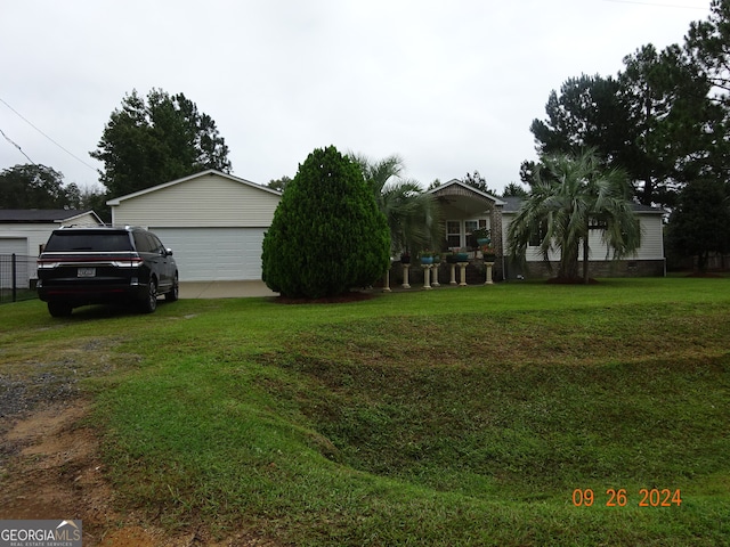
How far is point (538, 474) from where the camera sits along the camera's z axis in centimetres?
391

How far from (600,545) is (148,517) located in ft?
7.66

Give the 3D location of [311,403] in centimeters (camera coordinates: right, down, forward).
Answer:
(-51, 125, 441)

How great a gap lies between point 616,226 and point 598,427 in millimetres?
10783

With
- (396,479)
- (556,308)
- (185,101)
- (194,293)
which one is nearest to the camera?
(396,479)

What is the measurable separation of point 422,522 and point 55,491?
213 cm

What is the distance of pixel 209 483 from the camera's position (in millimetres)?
2688

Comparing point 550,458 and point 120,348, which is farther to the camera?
point 120,348

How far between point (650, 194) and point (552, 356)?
101 ft

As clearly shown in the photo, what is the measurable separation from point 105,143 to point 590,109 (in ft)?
118

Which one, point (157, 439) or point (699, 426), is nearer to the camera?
point (157, 439)

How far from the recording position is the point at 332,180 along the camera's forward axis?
34.8 feet

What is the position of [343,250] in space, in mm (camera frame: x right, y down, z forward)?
(-471, -522, 10258)

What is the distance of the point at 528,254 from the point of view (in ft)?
66.4

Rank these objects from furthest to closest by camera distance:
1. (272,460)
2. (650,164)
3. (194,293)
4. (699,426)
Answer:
(650,164) > (194,293) > (699,426) > (272,460)

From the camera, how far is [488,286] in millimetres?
14555

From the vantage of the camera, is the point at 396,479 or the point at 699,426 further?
the point at 699,426

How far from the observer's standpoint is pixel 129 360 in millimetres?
5066

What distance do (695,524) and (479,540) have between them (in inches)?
51.2

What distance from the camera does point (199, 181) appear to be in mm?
17391

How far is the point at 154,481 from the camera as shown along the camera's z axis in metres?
2.71

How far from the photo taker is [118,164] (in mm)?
35875

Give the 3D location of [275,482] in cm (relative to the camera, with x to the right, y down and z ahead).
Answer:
(-53, 125, 274)
